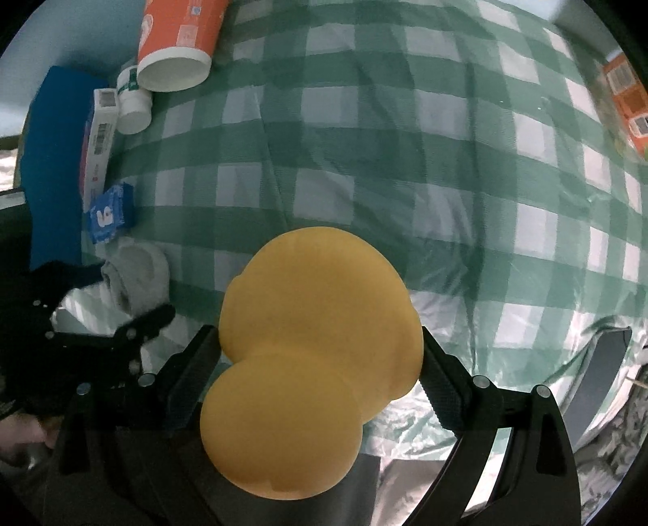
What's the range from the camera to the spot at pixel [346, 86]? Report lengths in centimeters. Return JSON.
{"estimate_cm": 12.8}

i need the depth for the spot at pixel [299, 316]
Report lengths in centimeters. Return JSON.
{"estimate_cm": 9.1}

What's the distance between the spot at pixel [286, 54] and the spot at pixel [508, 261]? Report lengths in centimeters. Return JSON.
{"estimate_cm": 20.6}

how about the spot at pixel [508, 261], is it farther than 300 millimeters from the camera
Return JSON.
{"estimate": false}

